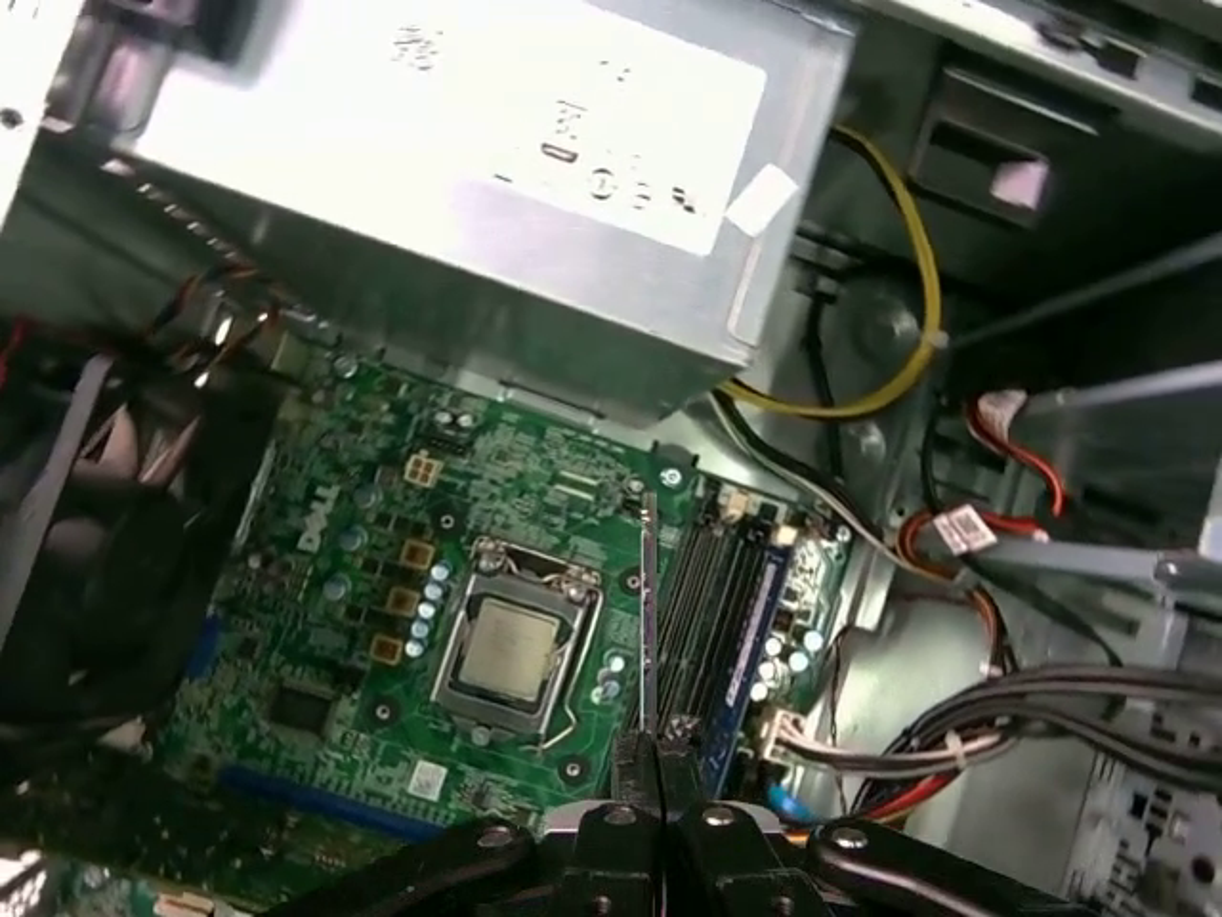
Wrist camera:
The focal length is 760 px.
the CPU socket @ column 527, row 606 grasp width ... 5.0 cm.
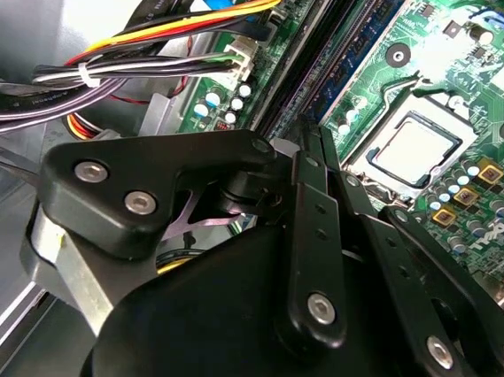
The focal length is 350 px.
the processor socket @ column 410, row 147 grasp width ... 5.6 cm.
